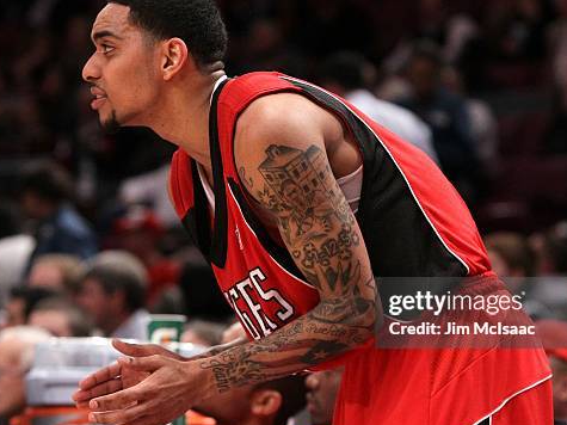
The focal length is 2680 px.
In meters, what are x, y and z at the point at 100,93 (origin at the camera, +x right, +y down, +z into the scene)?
(-0.39, -0.25, 5.67)

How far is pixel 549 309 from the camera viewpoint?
287 inches

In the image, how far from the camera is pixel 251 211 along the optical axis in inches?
216

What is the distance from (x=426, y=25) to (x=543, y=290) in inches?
591

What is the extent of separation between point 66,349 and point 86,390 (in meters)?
2.21

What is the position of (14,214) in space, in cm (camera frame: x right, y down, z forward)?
(-193, 1, 1929)

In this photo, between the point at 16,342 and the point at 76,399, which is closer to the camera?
the point at 76,399

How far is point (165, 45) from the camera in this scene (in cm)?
554

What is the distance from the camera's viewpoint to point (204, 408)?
7426mm

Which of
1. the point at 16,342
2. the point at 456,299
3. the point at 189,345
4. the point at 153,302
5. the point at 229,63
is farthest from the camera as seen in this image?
the point at 229,63

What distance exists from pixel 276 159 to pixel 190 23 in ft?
1.73

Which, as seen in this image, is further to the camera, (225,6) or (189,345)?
(225,6)

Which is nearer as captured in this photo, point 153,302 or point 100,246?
point 153,302

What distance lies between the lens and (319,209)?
5.15 metres

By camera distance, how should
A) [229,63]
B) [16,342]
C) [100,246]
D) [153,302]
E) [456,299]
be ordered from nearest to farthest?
1. [456,299]
2. [16,342]
3. [153,302]
4. [100,246]
5. [229,63]

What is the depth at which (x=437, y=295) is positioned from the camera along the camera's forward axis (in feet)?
18.0

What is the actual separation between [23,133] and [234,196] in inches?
757

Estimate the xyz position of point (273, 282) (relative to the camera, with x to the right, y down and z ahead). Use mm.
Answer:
(-20, 145, 5543)

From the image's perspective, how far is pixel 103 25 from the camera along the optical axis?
5.64 metres

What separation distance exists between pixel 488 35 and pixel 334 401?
14.1 m

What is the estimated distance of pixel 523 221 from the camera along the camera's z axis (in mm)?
17454

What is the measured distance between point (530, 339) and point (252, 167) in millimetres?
791

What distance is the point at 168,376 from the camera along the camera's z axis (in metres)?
5.18
